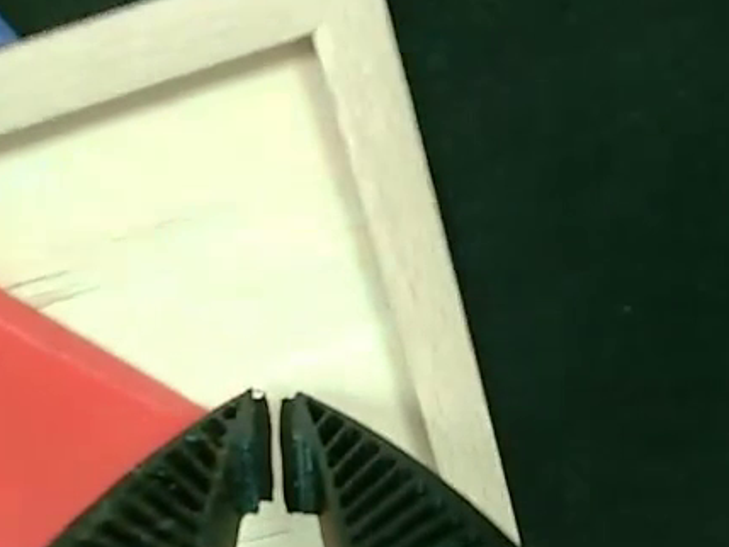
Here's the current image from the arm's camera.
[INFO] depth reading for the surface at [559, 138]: 13cm
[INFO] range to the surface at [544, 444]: 15cm
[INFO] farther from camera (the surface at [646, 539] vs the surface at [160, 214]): the surface at [646, 539]
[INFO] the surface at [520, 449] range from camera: 15cm
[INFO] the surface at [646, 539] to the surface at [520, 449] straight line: 4cm
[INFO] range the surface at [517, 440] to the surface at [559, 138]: 6cm
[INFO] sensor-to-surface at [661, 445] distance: 15cm
